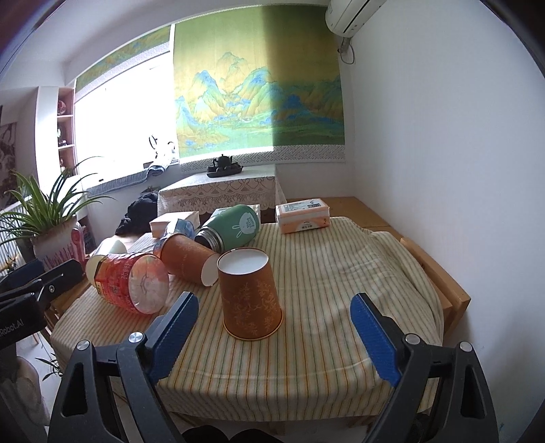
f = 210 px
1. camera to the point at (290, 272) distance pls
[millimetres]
Around 328 millimetres.
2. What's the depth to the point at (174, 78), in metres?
Maybe 1.354 metres.
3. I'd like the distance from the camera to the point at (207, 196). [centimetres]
113.6 centimetres from the camera.
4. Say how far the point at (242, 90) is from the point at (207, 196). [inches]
approx 41.4 inches
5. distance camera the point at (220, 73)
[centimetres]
The camera is 136.3 centimetres from the point at (220, 73).
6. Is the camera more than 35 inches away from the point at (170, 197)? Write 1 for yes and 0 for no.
1
